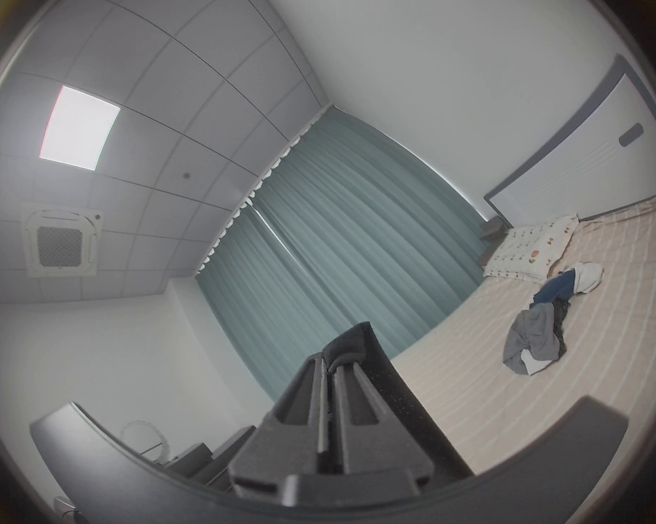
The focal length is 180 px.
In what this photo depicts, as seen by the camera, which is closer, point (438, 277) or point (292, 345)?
point (438, 277)

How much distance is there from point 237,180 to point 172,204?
2.691ft

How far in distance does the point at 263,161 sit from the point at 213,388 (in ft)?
9.796

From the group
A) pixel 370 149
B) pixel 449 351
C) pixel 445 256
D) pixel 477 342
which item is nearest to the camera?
pixel 477 342

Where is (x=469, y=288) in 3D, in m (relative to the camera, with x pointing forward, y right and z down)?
(1.474, 1.322, 0.256)

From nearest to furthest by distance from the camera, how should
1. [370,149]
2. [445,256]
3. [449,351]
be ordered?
[449,351]
[445,256]
[370,149]

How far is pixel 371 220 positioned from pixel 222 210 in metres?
1.903

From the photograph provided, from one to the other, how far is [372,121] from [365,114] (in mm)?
105

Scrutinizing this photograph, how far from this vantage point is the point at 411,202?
5.483 feet

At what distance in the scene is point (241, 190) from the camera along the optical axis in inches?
86.43

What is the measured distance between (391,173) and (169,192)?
7.606 feet

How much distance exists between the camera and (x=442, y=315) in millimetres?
1553

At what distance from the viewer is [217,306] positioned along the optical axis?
251.6 cm

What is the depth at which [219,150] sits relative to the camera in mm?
1549

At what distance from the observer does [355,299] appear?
6.038ft

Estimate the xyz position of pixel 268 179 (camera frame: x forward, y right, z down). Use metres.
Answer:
(2.234, -0.775, -1.081)

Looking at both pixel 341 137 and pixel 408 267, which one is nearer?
pixel 408 267

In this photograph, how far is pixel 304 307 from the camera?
2.029 meters

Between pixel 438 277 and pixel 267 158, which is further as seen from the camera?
pixel 267 158

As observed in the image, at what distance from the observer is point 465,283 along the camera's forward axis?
149.0 cm

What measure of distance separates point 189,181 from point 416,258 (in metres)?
2.429

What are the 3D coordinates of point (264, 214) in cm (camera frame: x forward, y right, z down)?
(223.4, -80.0, -59.7)

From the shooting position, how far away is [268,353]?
2193 millimetres
